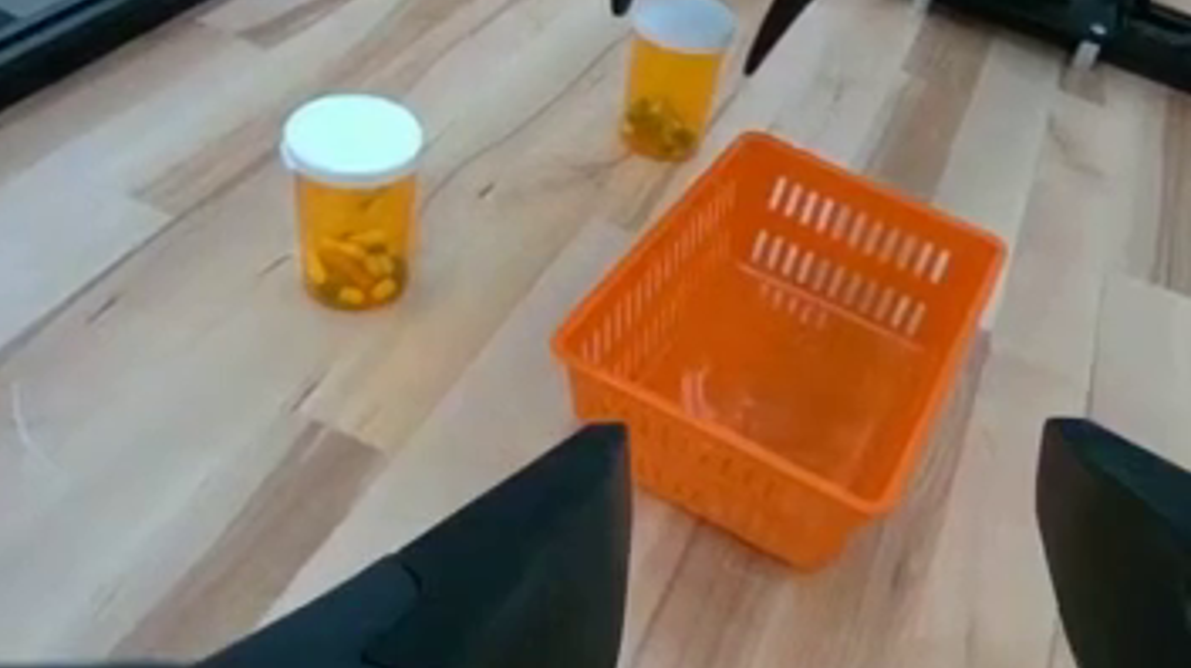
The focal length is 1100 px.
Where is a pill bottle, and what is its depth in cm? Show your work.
Location: (352, 136)
Edge pixels: (350, 96), (350, 308)
Span in pixels = 308 − 96 = 212 px
Actual span ≈ 7.6 cm
Distance = focal length × actual span / span in pixels = 1100 × 7.6 / 212 = 39.4 cm
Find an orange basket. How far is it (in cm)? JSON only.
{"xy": [774, 332], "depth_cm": 43.6}
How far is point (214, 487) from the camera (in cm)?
33.0
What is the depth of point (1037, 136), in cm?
60.1
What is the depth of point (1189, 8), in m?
0.747
